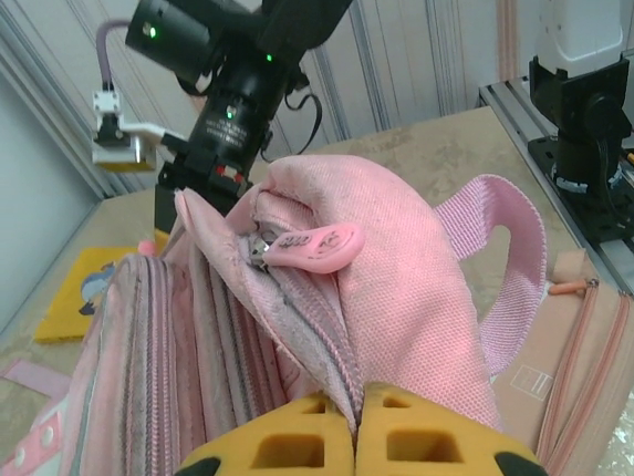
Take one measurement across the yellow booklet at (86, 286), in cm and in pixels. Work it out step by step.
Physical span ≈ 14.9 cm
Endpoints: (52, 341), (111, 247)
Apparent span = √((111 - 52)² + (341 - 247)²) = 111 px
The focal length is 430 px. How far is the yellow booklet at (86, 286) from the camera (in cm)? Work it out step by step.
Distance from the camera = focal length · physical span / apparent span = 430 · 14.9 / 111 = 57.7 cm
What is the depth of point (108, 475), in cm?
10.7
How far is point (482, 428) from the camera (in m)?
0.070
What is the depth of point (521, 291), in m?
0.152
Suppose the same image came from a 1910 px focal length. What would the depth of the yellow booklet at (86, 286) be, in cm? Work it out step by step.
Distance from the camera = focal length · physical span / apparent span = 1910 · 14.9 / 111 = 256.4 cm
